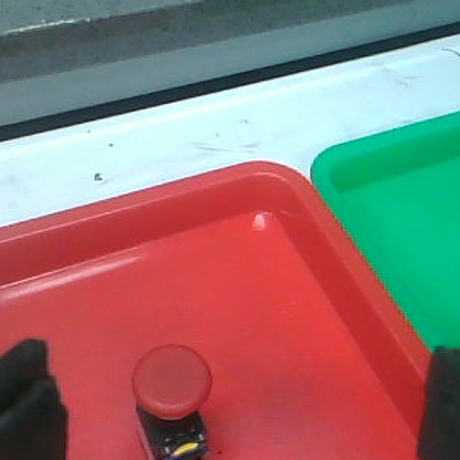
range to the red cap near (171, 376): 358 mm
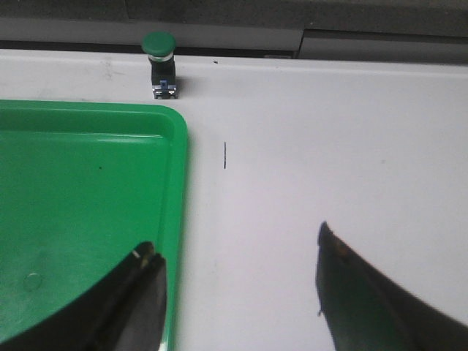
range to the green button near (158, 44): 405 mm
